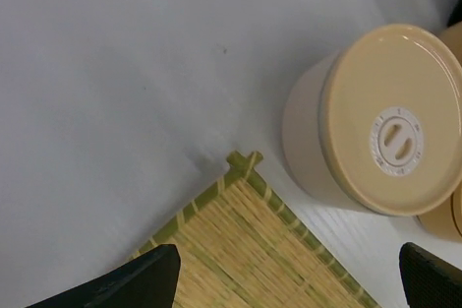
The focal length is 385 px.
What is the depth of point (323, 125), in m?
0.210
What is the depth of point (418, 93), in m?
0.238
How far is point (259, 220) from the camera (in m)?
0.259
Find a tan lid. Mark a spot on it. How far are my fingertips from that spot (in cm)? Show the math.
Where the fingertips would meet: at (285, 253), depth ≈ 14.9 cm
Tan lid: at (396, 119), depth ≈ 23.3 cm
Forward = object depth - fingertip depth = 23.3 - 14.9 = 8.4 cm
Right of the fingertips ≈ 6.8 cm
Down from the fingertips ≈ -7.1 cm
Straight-line distance = sqrt(forward^2 + right^2 + down^2) = sqrt(8.4^2 + 6.8^2 + (-7.1)^2) = 12.9 cm
